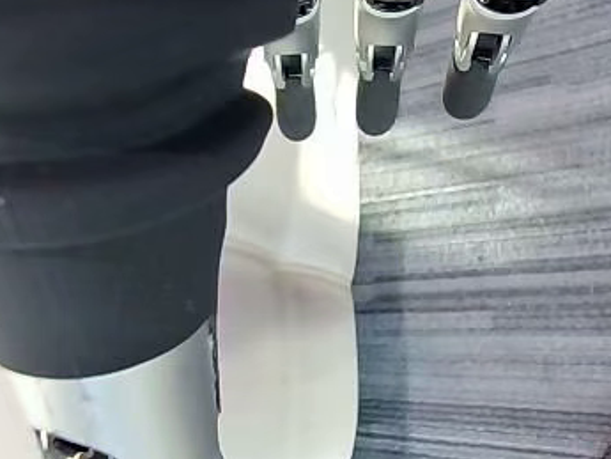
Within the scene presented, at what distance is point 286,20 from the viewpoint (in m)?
0.063

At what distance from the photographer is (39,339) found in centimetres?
6.8

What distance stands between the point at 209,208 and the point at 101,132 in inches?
0.78

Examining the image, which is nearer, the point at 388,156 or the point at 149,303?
the point at 149,303

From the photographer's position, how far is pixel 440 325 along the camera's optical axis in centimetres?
63.9

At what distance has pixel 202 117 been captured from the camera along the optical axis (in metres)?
0.062

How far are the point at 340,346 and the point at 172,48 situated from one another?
597mm

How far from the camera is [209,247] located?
0.246 feet

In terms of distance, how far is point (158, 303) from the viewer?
0.233ft

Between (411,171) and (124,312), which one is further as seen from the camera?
(411,171)

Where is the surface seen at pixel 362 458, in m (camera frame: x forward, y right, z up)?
(0.655, 0.069, -0.281)

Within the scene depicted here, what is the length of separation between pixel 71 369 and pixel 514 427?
607mm

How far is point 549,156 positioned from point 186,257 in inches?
24.52

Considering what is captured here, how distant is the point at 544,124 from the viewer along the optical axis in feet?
2.046

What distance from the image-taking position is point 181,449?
0.084 metres

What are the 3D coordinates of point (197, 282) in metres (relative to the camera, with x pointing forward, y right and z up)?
(0.075, -0.015, -0.008)

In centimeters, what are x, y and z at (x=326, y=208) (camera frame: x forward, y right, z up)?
(64.2, 2.5, 2.5)

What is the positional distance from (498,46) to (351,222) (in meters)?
0.552

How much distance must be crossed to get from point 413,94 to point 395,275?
244 millimetres

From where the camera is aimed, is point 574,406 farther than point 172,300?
Yes

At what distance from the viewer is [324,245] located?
630 mm
